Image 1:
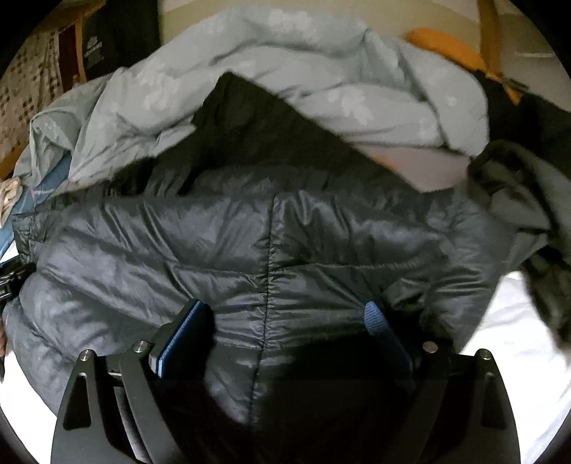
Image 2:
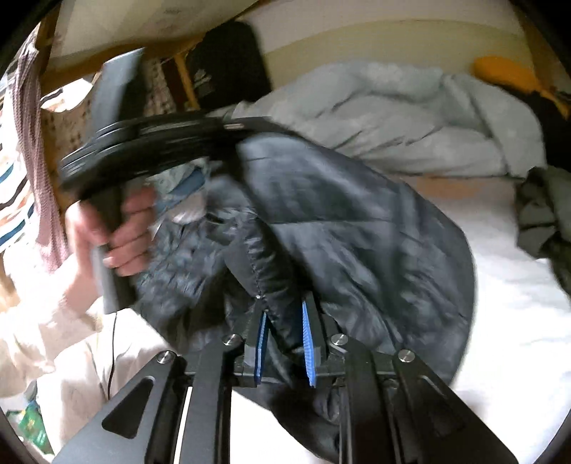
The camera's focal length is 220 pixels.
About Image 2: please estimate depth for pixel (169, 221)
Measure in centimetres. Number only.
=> 42.0
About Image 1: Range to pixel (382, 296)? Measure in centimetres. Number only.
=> 10.4
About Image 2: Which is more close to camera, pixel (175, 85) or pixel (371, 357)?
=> pixel (371, 357)
